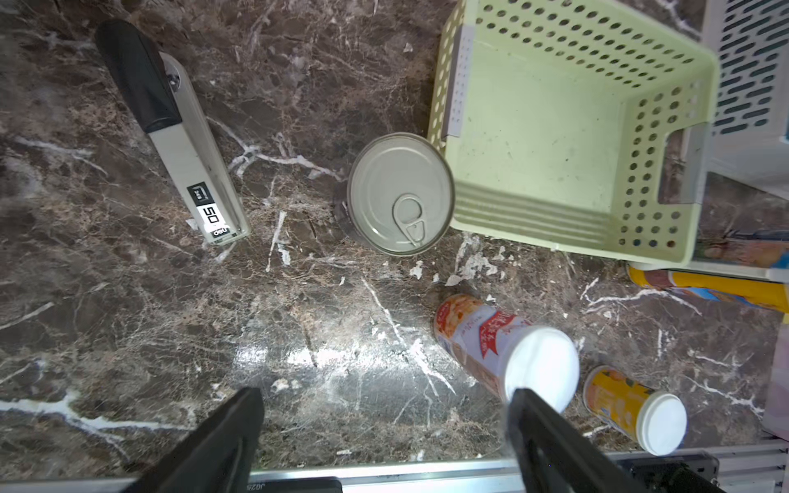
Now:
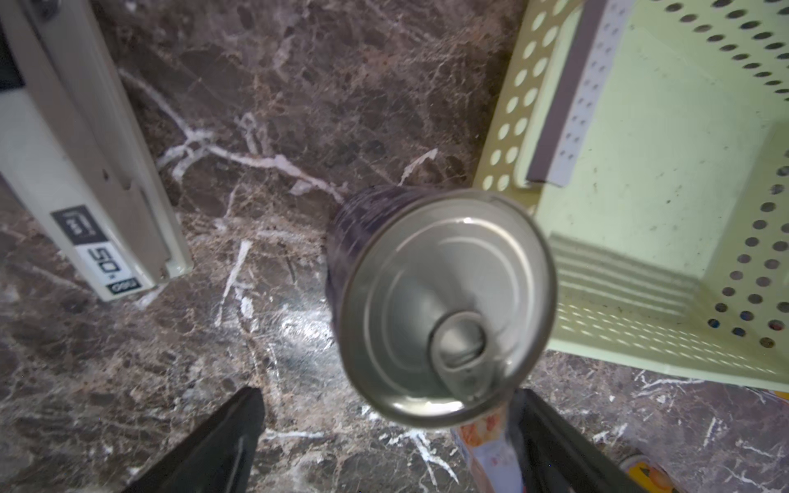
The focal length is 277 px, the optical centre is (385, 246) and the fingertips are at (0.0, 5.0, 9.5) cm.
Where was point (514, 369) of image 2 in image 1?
[439, 227]
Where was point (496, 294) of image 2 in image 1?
[422, 185]
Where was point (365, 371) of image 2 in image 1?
[361, 223]
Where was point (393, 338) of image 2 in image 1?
[374, 208]
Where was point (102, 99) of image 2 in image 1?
[200, 132]
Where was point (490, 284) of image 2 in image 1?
[419, 181]
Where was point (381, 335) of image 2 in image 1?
[368, 206]
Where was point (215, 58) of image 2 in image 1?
[259, 103]
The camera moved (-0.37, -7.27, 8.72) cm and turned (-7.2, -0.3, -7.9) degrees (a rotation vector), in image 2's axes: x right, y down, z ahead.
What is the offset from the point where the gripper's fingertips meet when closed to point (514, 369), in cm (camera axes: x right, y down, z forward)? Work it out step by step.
Same point in image 1: (439, 227)
Lens distortion: small
With the camera's turn undone = (439, 227) rotated by (7.2, 0.3, 7.9) degrees = (446, 200)
Parallax in y = 200 - 369 = -169 px
Pixels from centre = 200 - 246 = -46 px
Depth = (focal length * move down - pixels from centre * move ahead) / parallax = (277 * (-7.27) - (-46) * 8.72) / (-169) = (-2013.79 - (-401.12)) / (-169) = -1612.67 / (-169) = 9.5 cm
Right of the camera: about 4.5 cm
Down from the camera: about 4.0 cm
Offset = (right, down, depth) - fingertips = (4.5, 4.0, 9.5) - (0.0, 5.0, 9.5) = (4.5, -1.0, 0.0) cm
Would closing now pinch that exact spot? maybe
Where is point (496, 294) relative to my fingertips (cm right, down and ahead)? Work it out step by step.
Same point in image 1: (422, 185)
Lens distortion: small, but non-square pixels can throw off triangulation
Estimated depth: about 8.8 cm
Right of the camera = (x - centre x) * depth / focal length = (496 - 385) * 8.8 / 277 = 3.5 cm
Down from the camera = (y - centre y) * depth / focal length = (294 - 246) * 8.8 / 277 = 1.5 cm
Offset = (right, down, depth) - fingertips = (3.5, 1.5, 8.8) - (0.0, 5.0, 9.5) = (3.5, -3.5, -0.7) cm
Would closing now pinch that exact spot? no
